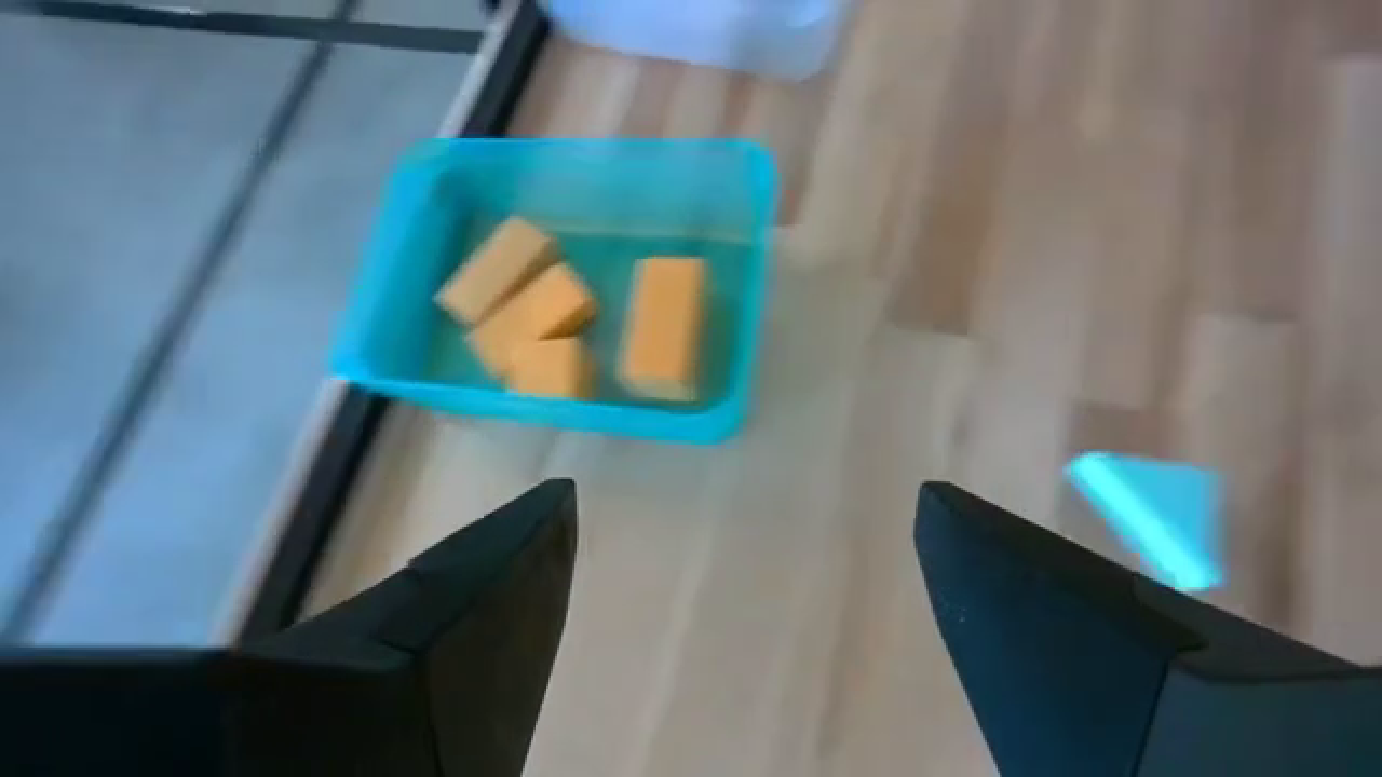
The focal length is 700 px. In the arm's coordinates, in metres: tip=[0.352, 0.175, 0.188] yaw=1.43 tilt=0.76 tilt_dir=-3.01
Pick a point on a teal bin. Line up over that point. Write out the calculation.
Teal bin: pixel (631, 197)
Spot straight below the gripper: (841, 614)
Offset right in the picture ~ -0.086 m
Offset up in the picture ~ 0.198 m
Picture right, in the arm's axes = (cos(yaw), sin(yaw)) = (cos(1.43), sin(1.43)) = (0.140, 0.990)
Picture up, in the arm's axes = (-sin(yaw), cos(yaw)) = (-0.990, 0.140)
Move = offset right * picture right + offset up * picture up = -0.086 * (0.140, 0.990) + 0.198 * (-0.990, 0.140) = (-0.208, -0.057) m
Goal = tip + move = (0.352, 0.175) + (-0.208, -0.057) = (0.144, 0.118) m
Distance to move = sqrt((-0.208)**2 + (-0.057)**2) = 0.216 m
Lined up already (within 0.02 m)? 0.216 >= 0.02, so no
